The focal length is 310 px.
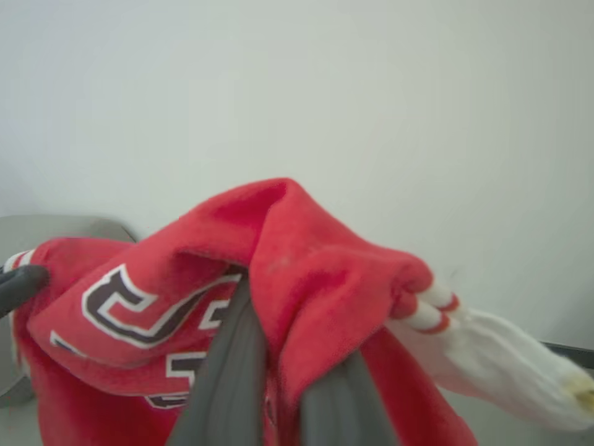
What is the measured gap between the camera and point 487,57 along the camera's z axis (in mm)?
331

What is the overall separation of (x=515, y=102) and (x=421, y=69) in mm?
107

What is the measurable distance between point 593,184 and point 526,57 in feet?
0.568

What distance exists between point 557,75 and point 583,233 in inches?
8.13

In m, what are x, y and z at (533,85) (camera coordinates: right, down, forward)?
(0.248, -0.145, 0.334)

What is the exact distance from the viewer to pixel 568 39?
30.5 cm

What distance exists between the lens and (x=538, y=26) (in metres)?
0.305

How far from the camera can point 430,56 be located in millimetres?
344

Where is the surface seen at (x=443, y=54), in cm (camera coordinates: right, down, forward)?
(15.8, -18.2, 34.0)

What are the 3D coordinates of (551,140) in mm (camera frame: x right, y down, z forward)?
(284, -92, 357)

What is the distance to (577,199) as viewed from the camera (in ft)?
1.262

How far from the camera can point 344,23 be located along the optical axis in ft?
1.134

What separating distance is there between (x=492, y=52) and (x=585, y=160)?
16.3cm

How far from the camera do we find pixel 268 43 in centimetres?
37.8

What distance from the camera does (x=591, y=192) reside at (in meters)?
0.377

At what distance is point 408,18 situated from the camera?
0.329 metres
